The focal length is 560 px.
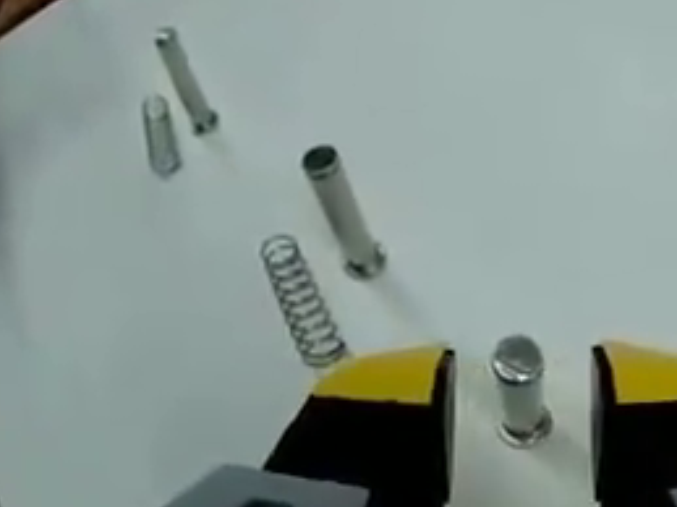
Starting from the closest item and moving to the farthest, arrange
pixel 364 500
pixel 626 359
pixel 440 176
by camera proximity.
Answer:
pixel 364 500
pixel 626 359
pixel 440 176

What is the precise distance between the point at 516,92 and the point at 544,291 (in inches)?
4.32

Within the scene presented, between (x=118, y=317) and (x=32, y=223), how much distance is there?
10.4cm

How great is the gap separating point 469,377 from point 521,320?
27 millimetres

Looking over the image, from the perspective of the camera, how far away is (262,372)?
0.199m

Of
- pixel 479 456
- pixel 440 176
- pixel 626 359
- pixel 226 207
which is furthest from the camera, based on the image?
pixel 226 207

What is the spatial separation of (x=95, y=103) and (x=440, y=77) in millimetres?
230

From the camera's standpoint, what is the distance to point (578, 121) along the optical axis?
0.736 ft

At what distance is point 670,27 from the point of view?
0.243m

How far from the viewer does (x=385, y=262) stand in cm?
21.1

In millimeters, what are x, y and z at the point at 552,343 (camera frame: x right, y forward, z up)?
(68, 173, -32)

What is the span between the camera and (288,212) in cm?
23.9

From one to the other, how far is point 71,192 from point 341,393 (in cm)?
25.2

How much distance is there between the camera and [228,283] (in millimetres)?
226

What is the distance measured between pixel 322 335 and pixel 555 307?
82 millimetres

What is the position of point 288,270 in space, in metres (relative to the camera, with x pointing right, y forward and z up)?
(-0.020, 0.221, -0.007)

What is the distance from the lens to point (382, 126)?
0.835 feet

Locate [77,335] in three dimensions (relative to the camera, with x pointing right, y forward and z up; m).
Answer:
(-0.120, 0.231, -0.043)

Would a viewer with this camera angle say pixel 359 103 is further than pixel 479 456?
Yes

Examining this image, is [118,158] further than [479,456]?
Yes

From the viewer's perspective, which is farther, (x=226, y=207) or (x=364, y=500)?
(x=226, y=207)

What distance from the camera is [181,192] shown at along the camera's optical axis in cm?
26.5

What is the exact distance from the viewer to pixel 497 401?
0.168 m
